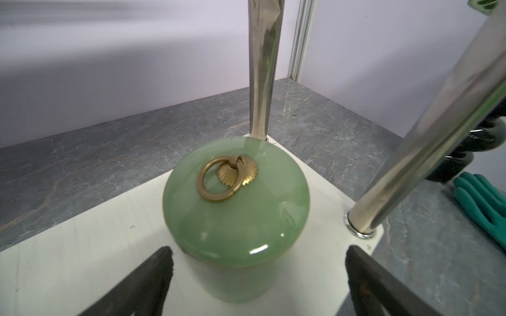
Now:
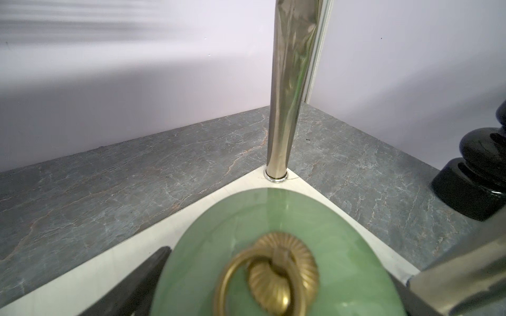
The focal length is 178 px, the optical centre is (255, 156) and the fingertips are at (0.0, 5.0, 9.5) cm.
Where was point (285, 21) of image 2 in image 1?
[257, 7]
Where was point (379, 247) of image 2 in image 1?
[333, 192]
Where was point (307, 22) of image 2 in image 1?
[275, 8]
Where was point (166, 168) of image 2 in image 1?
[164, 140]
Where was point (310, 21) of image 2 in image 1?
[278, 7]
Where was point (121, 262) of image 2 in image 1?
[135, 202]
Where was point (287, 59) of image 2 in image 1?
[260, 39]
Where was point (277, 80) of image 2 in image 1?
[254, 57]
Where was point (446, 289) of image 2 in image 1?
[366, 210]
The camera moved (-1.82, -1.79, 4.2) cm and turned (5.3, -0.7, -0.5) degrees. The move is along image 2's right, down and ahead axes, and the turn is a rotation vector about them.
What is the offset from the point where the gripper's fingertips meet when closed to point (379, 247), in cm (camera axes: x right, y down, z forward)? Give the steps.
Match in image 1: (333, 192)
Lens distortion: small
With the camera's turn undone = (333, 192) rotated by (-5.3, 0.7, 0.5) degrees = (337, 210)
Disparity in x = 337 - 379 = -42 px
Pixels from centre = 337 - 255 = 82 px
Depth = (focal length * move right - pixels from centre * move ahead) / disparity = (178 * (-1.82) - 82 * 4.2) / (-42) = (-323.96 - 344.4) / (-42) = -668.36 / (-42) = 15.9 cm
Right of the camera ~ 11.1 cm
Down from the camera ~ 7.7 cm
From the fingertips = (right, down, depth) - fingertips = (11.1, 7.7, 15.9) - (0.0, 5.0, 9.5) = (11.1, 2.7, 6.4) cm
Between the fingers? no
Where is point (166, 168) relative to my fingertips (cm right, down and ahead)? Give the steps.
Match in image 1: (164, 140)
Lens distortion: small, but non-square pixels can throw off triangulation
Depth by eye ~ 31.1 cm
Right of the camera = (x - centre x) * depth / focal length = (166 - 255) * 31.1 / 178 = -15.6 cm
Down from the camera = (y - centre y) * depth / focal length = (168 - 156) * 31.1 / 178 = 2.1 cm
From the fingertips = (right, down, depth) - fingertips = (-15.6, 2.1, 31.1) - (0.0, 5.0, 9.5) = (-15.6, -2.9, 21.6) cm
Between the fingers? no
